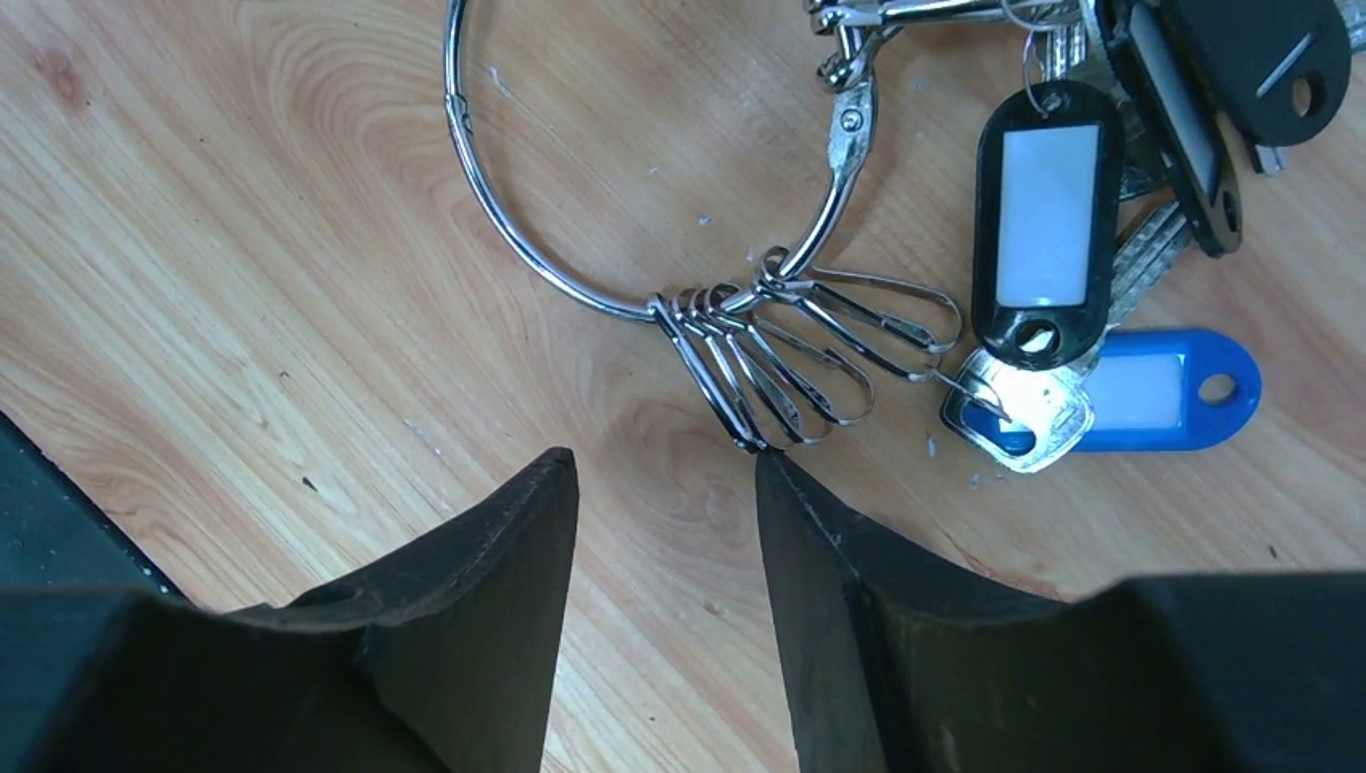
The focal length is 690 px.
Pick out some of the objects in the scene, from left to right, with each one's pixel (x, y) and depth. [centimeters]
- metal key ring: [720, 334]; 14.4 cm
- metal snap hook: [811, 293]; 13.6 cm
- black key tag: [1051, 166]; 11.4 cm
- silver key: [1055, 405]; 12.6 cm
- silver key: [1067, 52]; 11.0 cm
- black key tag: [1167, 94]; 9.9 cm
- black key tag: [1279, 71]; 9.7 cm

